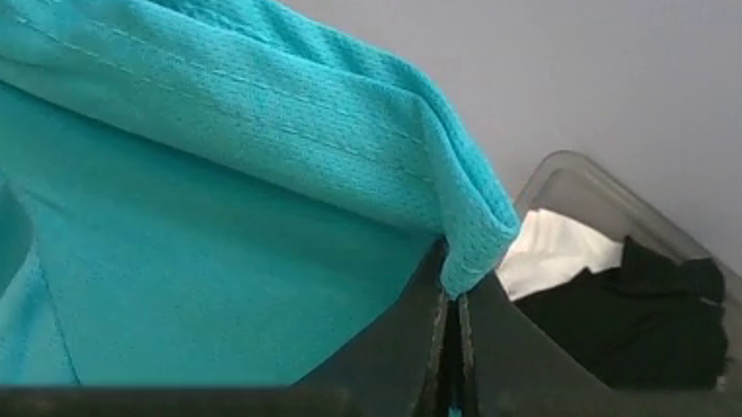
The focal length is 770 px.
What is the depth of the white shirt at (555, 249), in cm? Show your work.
Actual size ≈ 7.3 cm
Edge pixels: (542, 208), (566, 281)
Apparent size = √((566 − 542)² + (281 − 208)²) = 77 px
Distance from the camera = focal length × actual size / apparent size = 770 × 7.3 / 77 = 73.0 cm
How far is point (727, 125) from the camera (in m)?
0.607
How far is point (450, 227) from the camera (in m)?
0.130
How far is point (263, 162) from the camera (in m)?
0.144
